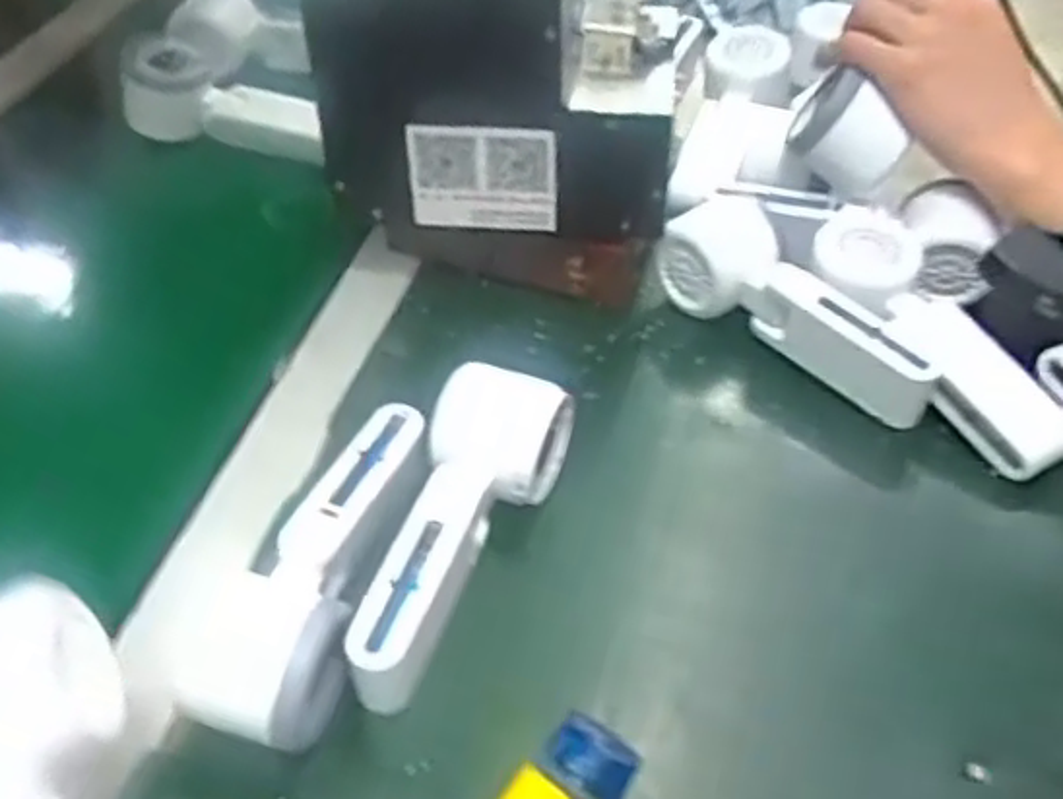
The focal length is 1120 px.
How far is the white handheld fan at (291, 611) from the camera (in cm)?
47.0
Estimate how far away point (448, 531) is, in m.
0.460
